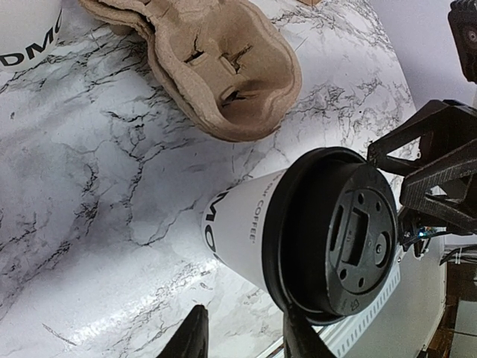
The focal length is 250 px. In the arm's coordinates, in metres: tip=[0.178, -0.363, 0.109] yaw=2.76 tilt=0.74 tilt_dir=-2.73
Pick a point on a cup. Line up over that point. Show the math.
Cup: at (307, 230)
Spot straight below the gripper: (173, 264)
Gap right in the image ≈ 0.021 m
Gap up in the image ≈ 0.034 m
Image right, in the arm's axes = (cos(yaw), sin(yaw)) = (cos(2.76), sin(2.76)) = (-0.928, 0.372)
Image up, in the arm's axes = (-sin(yaw), cos(yaw)) = (-0.372, -0.928)
Move = gap right × image right + gap up × image up = 0.021 × (-0.928, 0.372) + 0.034 × (-0.372, -0.928) = (-0.032, -0.024) m
Target = tip + move = (0.178, -0.363) + (-0.032, -0.024) = (0.146, -0.387) m
Length of the move = √((-0.032)² + (-0.024)²) = 0.040 m
Lined up already (within 0.02 m)? 0.040 ≥ 0.02, so no
